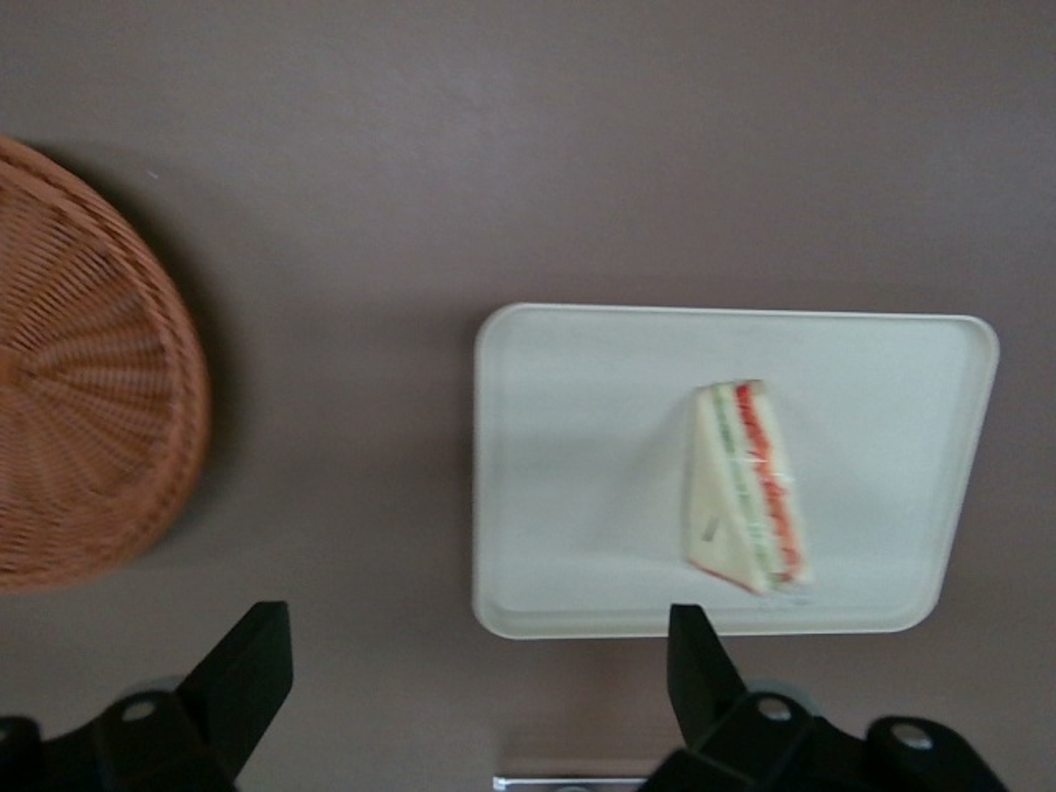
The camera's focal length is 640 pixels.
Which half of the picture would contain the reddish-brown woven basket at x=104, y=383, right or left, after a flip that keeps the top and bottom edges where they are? Right
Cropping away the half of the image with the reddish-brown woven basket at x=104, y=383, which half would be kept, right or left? Right
